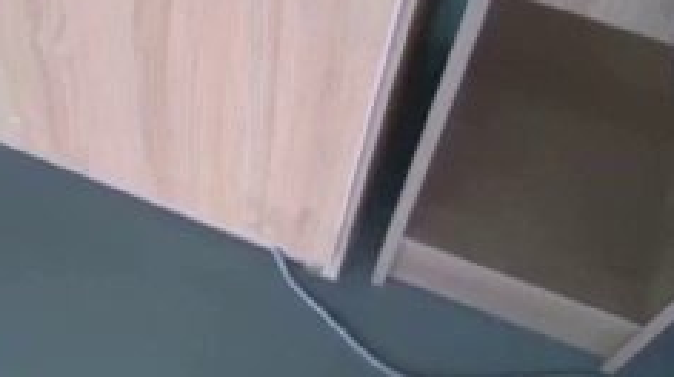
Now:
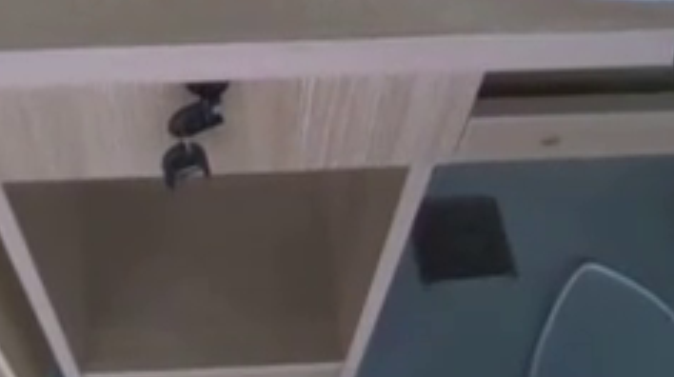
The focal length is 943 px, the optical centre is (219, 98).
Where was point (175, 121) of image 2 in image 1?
out of view
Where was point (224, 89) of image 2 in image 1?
out of view
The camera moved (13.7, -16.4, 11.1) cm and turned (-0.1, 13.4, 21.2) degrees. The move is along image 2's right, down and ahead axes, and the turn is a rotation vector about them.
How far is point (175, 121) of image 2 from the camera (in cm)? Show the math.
Match in image 1: out of view, so can't triangulate
Depth ≈ 48.5 cm
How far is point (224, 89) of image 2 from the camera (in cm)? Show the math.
Match in image 1: out of view, so can't triangulate
Depth ≈ 47.6 cm
